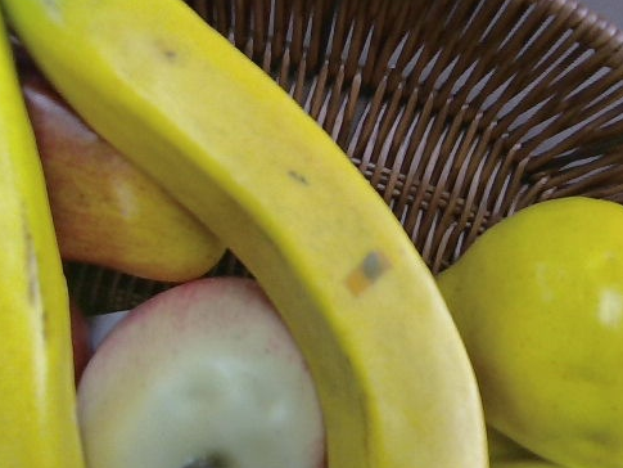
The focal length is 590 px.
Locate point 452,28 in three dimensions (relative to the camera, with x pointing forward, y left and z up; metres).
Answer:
(0.171, -0.042, 0.060)

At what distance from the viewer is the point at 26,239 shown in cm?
11.7

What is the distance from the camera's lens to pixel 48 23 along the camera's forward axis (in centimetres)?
12.1

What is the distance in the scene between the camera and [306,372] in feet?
0.477

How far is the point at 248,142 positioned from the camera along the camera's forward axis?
124 mm

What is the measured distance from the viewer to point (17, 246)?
11.6 centimetres

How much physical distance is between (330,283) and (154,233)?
0.050m

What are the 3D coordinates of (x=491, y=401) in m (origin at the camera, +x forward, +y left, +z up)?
(0.159, -0.048, -0.045)

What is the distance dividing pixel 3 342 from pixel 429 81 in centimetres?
14.1

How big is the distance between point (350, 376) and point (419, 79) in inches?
4.21

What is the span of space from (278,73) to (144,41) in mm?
80

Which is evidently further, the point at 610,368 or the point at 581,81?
the point at 581,81

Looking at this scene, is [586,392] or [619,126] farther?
[619,126]

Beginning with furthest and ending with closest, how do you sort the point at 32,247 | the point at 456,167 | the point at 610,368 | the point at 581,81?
the point at 456,167 > the point at 581,81 > the point at 610,368 > the point at 32,247

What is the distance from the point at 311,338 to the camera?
137 millimetres

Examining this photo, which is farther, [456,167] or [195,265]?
[456,167]

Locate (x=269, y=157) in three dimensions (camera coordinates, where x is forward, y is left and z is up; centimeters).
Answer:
(12.4, 0.9, 1.6)

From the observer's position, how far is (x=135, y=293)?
200 millimetres

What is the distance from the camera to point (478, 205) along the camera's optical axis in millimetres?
205

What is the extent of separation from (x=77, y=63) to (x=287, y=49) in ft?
0.280

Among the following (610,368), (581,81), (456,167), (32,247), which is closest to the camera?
(32,247)

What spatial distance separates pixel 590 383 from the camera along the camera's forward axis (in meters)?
0.141

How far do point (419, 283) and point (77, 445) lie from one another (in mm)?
80
